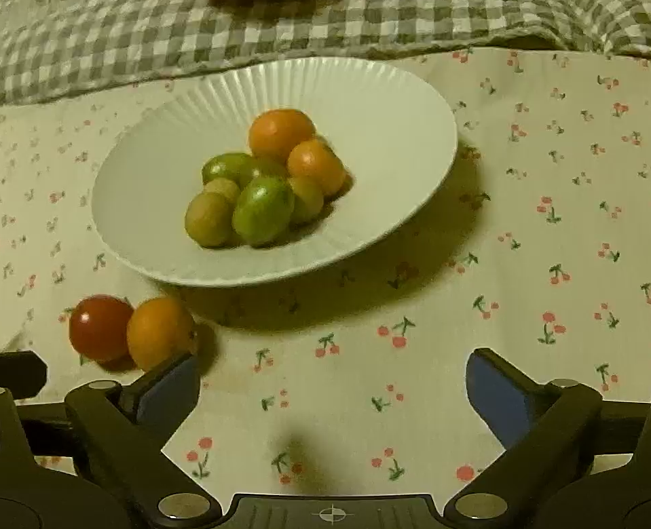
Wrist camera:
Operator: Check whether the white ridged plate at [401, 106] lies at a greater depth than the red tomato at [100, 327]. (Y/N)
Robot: Y
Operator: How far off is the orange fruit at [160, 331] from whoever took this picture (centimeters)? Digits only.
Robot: 21.1
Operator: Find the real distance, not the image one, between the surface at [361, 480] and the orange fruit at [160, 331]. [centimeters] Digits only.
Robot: 10.5
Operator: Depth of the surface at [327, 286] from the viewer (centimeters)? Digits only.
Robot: 24.8
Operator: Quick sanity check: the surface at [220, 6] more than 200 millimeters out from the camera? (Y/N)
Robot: Y
